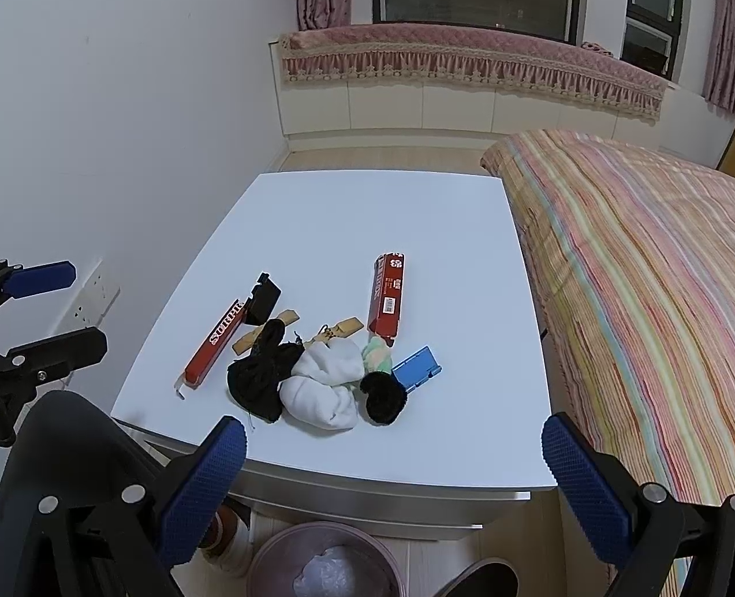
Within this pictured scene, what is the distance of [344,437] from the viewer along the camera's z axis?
0.215 meters

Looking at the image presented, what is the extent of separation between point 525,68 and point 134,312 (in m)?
1.696

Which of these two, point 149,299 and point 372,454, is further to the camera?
point 149,299

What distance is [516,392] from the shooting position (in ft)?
0.740

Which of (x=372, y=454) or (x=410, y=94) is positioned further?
(x=410, y=94)

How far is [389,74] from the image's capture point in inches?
53.07

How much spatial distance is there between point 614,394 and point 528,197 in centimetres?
45.0

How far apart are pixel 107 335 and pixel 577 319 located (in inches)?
33.93

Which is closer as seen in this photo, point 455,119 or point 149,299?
point 149,299

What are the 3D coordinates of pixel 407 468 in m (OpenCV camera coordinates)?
(0.023, 0.103, 0.197)

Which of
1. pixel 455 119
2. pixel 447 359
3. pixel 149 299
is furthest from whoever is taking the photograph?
pixel 455 119

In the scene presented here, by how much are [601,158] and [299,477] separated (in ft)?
2.881

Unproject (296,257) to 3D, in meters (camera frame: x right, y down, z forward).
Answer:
(-0.070, -0.041, 0.343)

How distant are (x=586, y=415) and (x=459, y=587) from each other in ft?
1.209

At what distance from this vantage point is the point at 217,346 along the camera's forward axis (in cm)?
25.8

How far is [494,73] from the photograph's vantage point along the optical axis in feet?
4.168

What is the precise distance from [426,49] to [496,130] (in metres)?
0.526

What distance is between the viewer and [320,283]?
316 millimetres

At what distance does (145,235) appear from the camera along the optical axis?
2.383ft

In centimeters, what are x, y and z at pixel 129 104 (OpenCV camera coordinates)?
(-54.6, -44.4, 57.8)

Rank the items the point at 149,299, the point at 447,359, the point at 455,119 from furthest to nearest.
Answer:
the point at 455,119 → the point at 149,299 → the point at 447,359

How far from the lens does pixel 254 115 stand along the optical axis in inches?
49.24

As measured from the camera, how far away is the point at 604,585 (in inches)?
9.43
